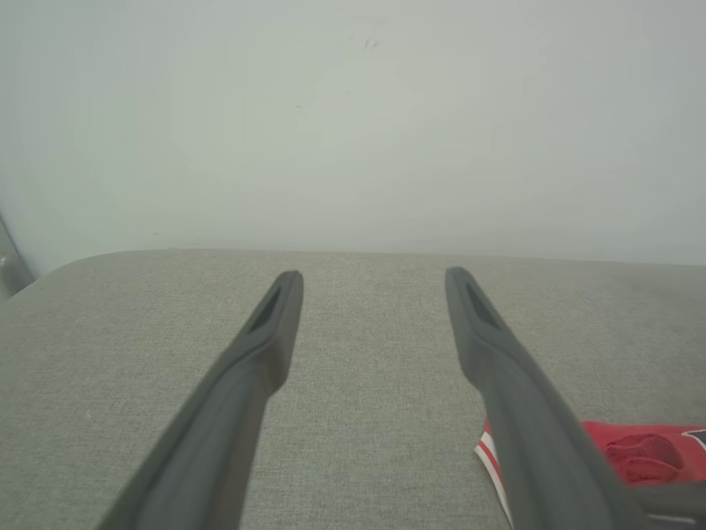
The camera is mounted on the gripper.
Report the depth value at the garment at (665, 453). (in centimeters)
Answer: about 20.8 cm
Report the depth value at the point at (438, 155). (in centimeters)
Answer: about 59.1 cm
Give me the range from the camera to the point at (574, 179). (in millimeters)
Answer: about 599 mm
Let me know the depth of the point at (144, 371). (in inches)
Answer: about 12.2 in
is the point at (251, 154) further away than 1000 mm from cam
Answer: no
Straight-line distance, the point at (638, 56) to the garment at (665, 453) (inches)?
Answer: about 23.2 in
